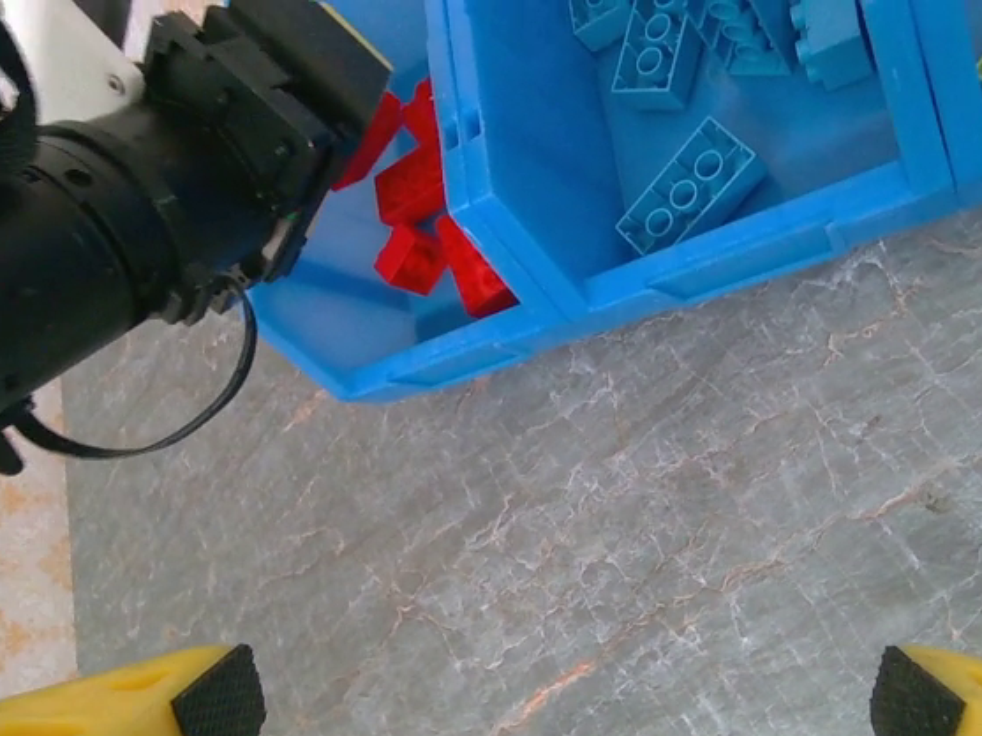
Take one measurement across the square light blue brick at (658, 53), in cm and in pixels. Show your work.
True size ≈ 3.8 cm
Edge pixels: (623, 44), (698, 64)
Size in pixels = √((698 - 623)² + (64 - 44)²) = 78 px
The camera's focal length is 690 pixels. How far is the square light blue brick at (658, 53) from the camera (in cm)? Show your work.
Depth = focal length · true size / size in pixels = 690 · 3.8 / 78 = 33.6 cm
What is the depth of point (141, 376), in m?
0.621
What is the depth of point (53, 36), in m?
0.221
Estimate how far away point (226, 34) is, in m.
0.229
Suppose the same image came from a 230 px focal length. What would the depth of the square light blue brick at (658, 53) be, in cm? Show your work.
Depth = focal length · true size / size in pixels = 230 · 3.8 / 78 = 11.2 cm
